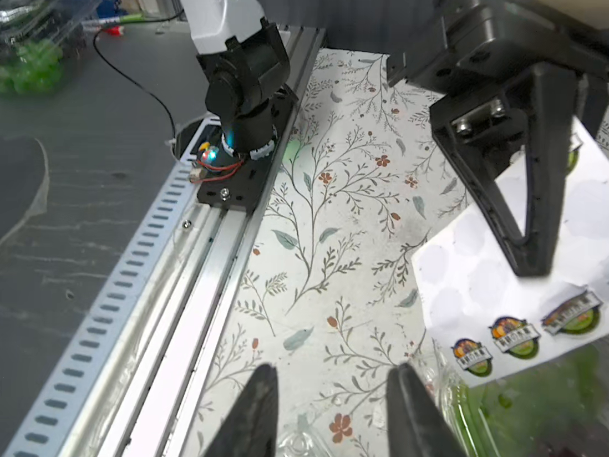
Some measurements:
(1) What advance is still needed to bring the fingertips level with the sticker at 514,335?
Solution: It's 4.9 centimeters.
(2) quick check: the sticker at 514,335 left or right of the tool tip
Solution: I'm going with right.
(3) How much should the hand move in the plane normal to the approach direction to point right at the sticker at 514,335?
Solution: Go 7.3 centimeters right and 3.8 centimeters down.
